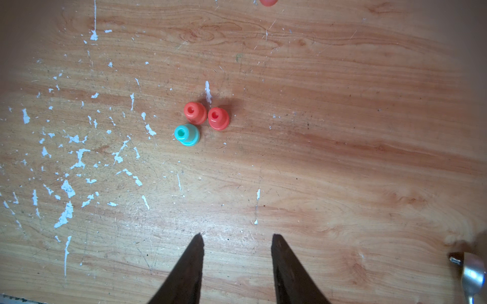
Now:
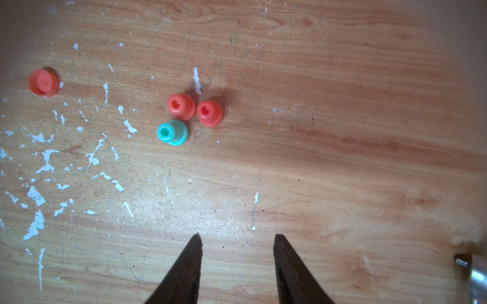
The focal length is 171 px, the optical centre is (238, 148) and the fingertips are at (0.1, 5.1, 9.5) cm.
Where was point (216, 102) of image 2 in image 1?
[224, 109]
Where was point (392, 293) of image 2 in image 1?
[389, 290]
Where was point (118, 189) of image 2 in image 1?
[137, 184]
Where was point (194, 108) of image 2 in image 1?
[206, 114]
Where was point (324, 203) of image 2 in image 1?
[321, 200]
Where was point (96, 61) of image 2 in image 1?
[125, 76]
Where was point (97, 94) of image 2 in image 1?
[124, 102]
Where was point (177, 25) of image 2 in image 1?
[193, 47]
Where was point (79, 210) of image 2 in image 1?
[103, 202]
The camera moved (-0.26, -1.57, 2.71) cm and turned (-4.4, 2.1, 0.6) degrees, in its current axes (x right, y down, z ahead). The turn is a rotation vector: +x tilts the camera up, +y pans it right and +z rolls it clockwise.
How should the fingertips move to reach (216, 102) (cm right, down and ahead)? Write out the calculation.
Same point in image 1: (224, 109)
Lens distortion: small
Corrected for the turn = (224, 109) rotated by (4.4, -2.1, -0.6) degrees = (217, 95)
Parallax in y = 95 - 102 = -7 px, too small to triangulate
Depth ≈ 17.7 cm
Right of the camera ≈ -2.3 cm
Down from the camera ≈ -4.4 cm
Offset = (right, down, depth) - fingertips = (-2.3, -4.4, 17.7) - (0.1, 5.1, 9.5) = (-2.4, -9.5, 8.2) cm
Is that point where the fingertips would close? no
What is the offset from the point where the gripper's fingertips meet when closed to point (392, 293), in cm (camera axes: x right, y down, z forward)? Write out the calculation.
Same point in image 1: (389, 290)
Lens distortion: small
Corrected for the turn = (389, 290) rotated by (4.4, -2.1, -0.6) degrees = (372, 264)
Parallax in y = 264 - 293 = -29 px
Pixels from centre = 264 - 148 = 116 px
Depth = (focal length · move down - pixels from centre · move ahead) / parallax = (171 · (-1.57) - 116 · 2.71) / (-29) = (-268.47 - 314.36) / (-29) = -582.83 / (-29) = 20.1 cm
Right of the camera ≈ 18.2 cm
Down from the camera ≈ 16.0 cm
Offset = (right, down, depth) - fingertips = (18.2, 16.0, 20.1) - (0.1, 5.1, 9.5) = (18.1, 10.9, 10.6) cm
Is that point where the fingertips would close? no
